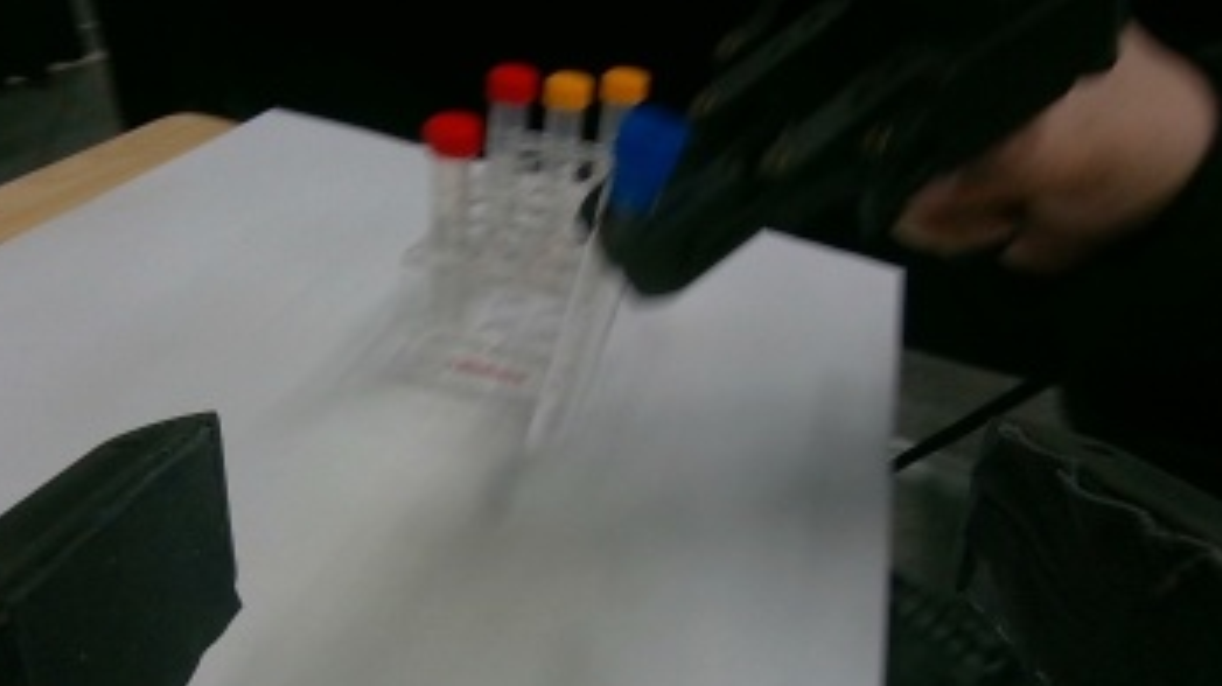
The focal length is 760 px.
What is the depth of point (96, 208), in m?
0.48
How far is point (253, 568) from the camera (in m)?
0.29
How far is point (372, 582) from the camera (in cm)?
28.6
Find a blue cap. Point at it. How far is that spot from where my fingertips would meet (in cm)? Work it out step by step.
Where the fingertips would meet: at (586, 468), depth: about 11.4 cm
Blue cap: at (653, 127), depth: about 18.4 cm
Ahead = object depth - fingertip depth = 18.4 - 11.4 = 7.0 cm
Right of the fingertips: about 2.2 cm
Down from the fingertips: about -7.8 cm
Straight-line distance = sqrt(ahead^2 + right^2 + down^2) = sqrt(7.0^2 + 2.2^2 + (-7.8)^2) = 10.7 cm
